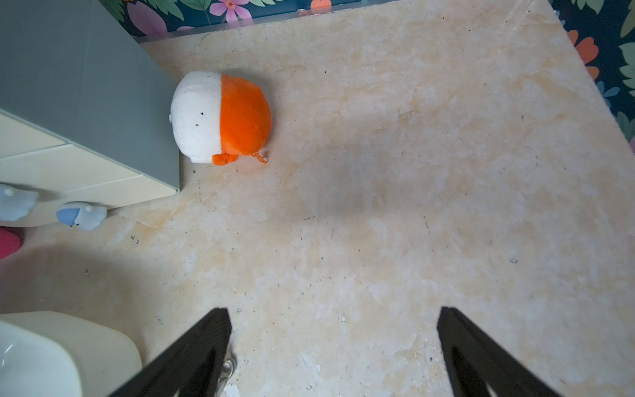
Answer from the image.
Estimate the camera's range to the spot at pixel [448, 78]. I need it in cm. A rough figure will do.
Roughly 28 cm.
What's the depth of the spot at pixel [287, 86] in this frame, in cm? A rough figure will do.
Roughly 29 cm.
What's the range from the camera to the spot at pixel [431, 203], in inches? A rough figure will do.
Roughly 9 in.
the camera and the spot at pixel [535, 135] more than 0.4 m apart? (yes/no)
No.
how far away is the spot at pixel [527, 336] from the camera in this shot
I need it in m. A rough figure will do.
Roughly 0.20 m.
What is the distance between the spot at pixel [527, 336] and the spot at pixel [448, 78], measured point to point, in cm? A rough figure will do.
Roughly 27 cm.
